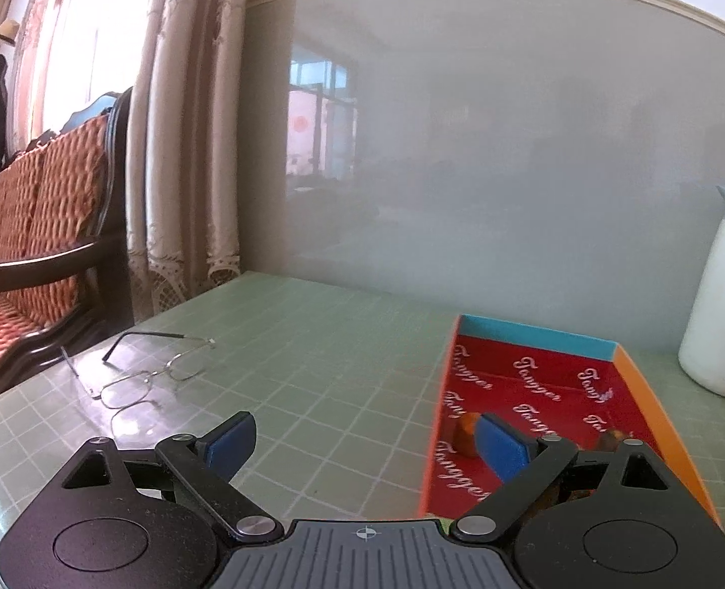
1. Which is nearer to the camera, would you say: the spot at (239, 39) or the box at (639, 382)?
box at (639, 382)
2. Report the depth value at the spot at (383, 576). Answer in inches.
1.8
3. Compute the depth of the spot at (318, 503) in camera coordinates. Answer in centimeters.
19.5
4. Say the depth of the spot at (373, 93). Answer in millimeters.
512
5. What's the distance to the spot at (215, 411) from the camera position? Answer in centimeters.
26.7
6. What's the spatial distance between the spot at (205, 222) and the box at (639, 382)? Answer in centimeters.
66.0
